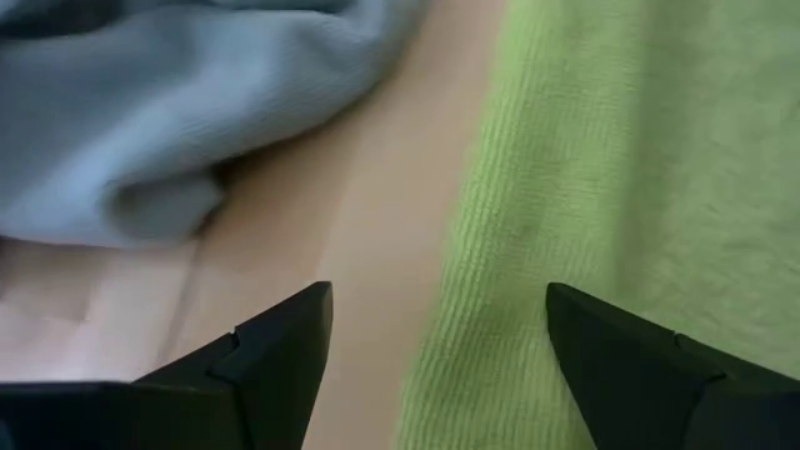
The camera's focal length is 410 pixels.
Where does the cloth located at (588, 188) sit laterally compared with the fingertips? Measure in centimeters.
Probably 4.3 centimeters right.
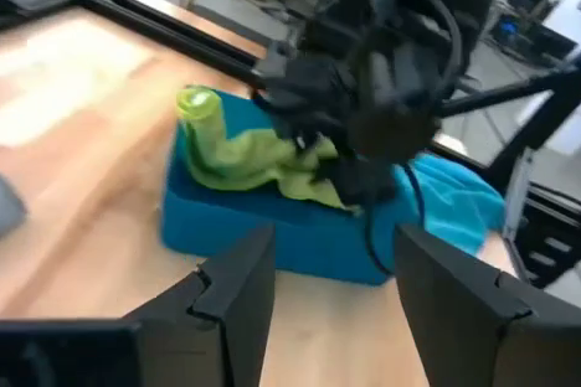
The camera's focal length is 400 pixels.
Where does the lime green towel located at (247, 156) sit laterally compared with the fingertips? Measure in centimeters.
Probably 5.7 centimeters left.
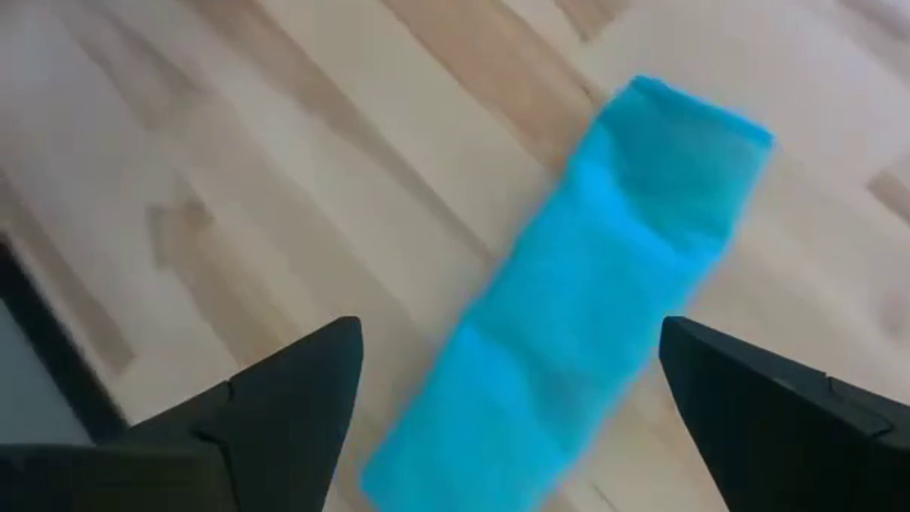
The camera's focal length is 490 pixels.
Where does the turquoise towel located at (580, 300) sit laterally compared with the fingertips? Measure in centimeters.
Probably 2.9 centimeters right.
